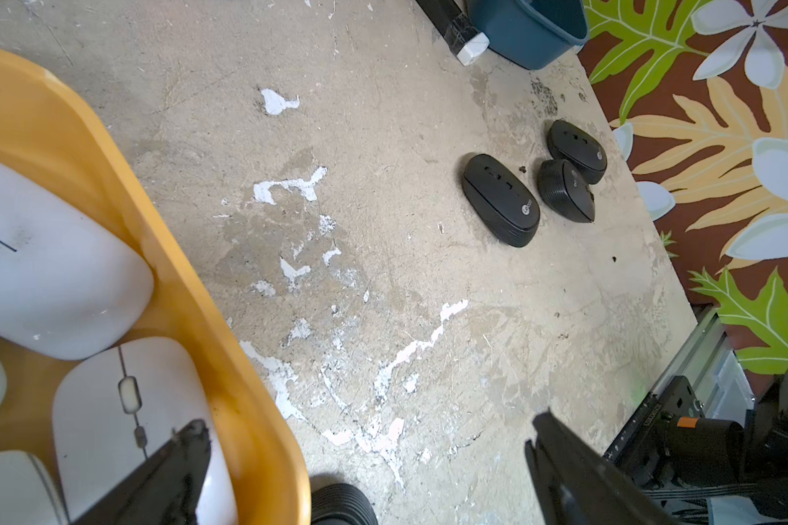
The off-center distance of the white mice near (22, 254) from the gripper centerline is 15.3 centimeters left.
Along where the gripper points, the separation between its tips and the yellow bin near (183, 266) is 6.0 centimeters.
In the plane at right angles to the fingers, the tool must move to align with the yellow bin by 8.1 centimeters left and 1.8 centimeters up.
The distance separating the black mice near (500, 201) from the fingertips is 26.8 centimeters.
